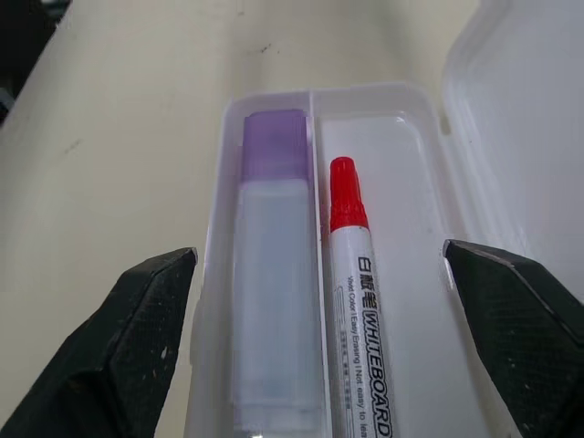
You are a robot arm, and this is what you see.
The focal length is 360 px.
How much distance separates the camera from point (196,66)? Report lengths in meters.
It's roughly 0.190 m from the lens.
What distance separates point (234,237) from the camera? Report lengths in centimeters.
Roughly 13.1 cm.
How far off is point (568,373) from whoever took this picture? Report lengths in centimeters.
Point (568,373) sits about 6.2 cm away.
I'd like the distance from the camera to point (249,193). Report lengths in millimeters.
About 131 mm.
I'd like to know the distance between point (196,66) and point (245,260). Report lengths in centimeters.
Approximately 12.3 cm.
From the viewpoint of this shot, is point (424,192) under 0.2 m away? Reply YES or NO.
YES
